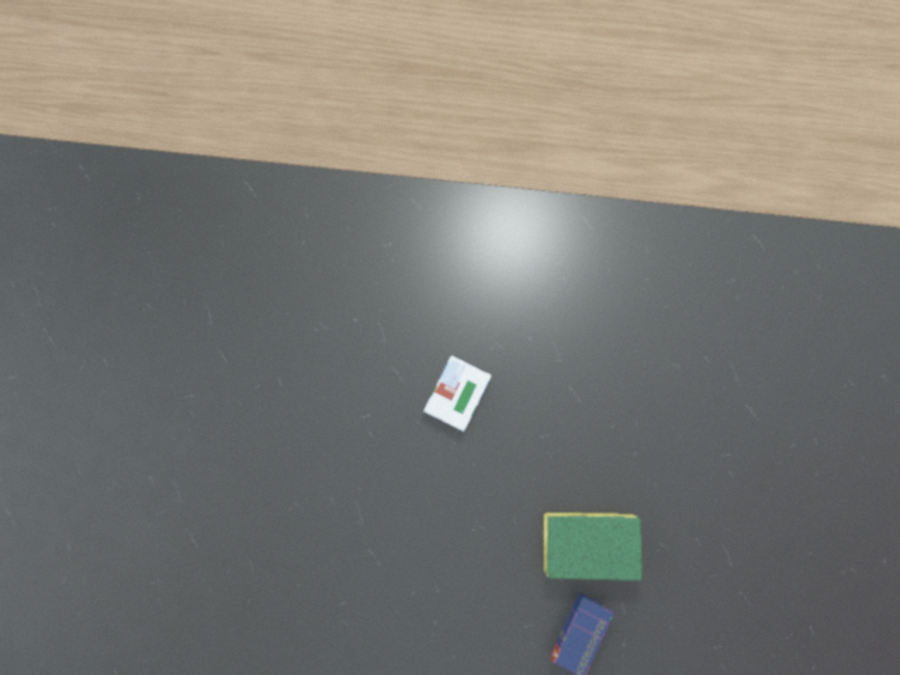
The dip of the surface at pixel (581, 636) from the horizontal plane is 0°.
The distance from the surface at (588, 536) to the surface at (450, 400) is 183 millimetres.
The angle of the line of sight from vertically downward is 9°.
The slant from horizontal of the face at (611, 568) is 0°.
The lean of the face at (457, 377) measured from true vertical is 90°.
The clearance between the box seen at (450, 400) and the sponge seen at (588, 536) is 113 millimetres.
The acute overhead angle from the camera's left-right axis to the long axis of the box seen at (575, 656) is 62°.
